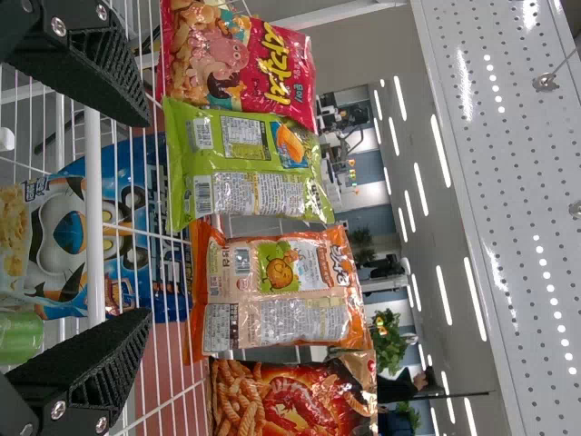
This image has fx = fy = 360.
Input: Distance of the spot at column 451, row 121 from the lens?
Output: approximately 0.488 m
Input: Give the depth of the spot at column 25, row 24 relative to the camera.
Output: approximately 0.089 m
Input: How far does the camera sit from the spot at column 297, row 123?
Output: approximately 0.530 m
